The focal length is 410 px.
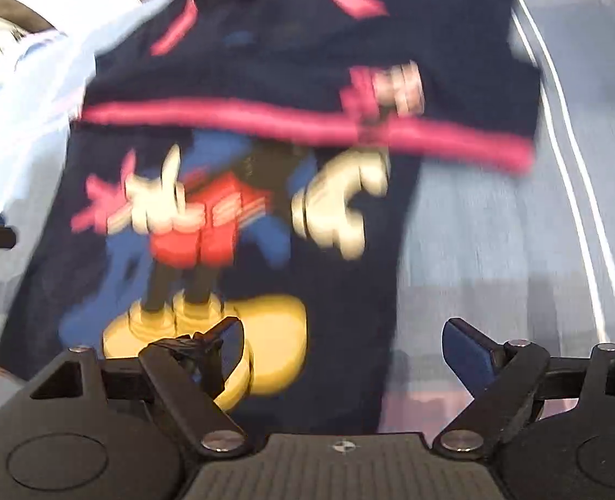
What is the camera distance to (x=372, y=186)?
0.25 meters

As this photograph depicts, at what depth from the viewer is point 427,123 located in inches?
9.60

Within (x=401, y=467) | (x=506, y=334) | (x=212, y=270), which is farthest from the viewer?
(x=212, y=270)

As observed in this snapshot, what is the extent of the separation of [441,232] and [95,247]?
0.931 ft

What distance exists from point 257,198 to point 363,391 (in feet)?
0.49

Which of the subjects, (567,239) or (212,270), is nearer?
(567,239)

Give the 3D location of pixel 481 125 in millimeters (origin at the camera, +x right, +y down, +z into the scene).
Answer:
(109, -78, 231)

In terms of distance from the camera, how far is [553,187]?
8.11 inches

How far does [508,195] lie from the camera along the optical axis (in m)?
0.22

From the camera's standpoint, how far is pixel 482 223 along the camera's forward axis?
218 mm

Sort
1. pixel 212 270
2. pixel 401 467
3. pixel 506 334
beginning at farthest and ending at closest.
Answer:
pixel 212 270, pixel 506 334, pixel 401 467

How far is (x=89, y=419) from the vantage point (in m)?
0.06

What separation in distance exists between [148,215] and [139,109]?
0.421 ft

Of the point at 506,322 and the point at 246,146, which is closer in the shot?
the point at 506,322

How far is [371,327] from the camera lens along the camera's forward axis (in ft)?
0.73

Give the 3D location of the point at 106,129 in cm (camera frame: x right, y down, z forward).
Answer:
(-22.2, -12.6, 39.0)

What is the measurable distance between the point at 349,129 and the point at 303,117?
0.04m

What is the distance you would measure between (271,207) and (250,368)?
10.8 cm

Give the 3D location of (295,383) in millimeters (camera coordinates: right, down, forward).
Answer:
(-8, 76, 223)

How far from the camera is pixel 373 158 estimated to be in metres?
0.26

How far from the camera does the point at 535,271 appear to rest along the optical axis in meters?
0.20

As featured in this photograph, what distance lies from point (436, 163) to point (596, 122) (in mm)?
115
